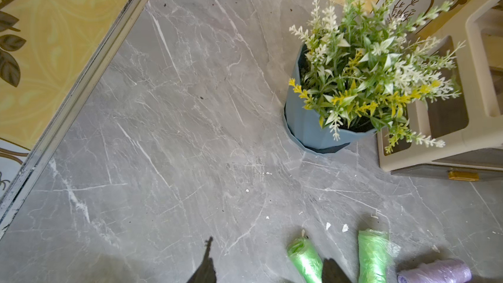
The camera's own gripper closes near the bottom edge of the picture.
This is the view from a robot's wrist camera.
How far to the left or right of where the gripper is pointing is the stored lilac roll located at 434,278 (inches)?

right: 9.8 inches

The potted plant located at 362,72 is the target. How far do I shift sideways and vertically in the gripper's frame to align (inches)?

right: 3.7 inches / up: 2.8 inches

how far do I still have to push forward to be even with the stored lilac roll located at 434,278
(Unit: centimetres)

12.3 centimetres

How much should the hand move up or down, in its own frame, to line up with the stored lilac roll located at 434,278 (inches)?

down: 7.6 inches

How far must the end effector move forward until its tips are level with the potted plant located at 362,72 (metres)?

0.145 metres

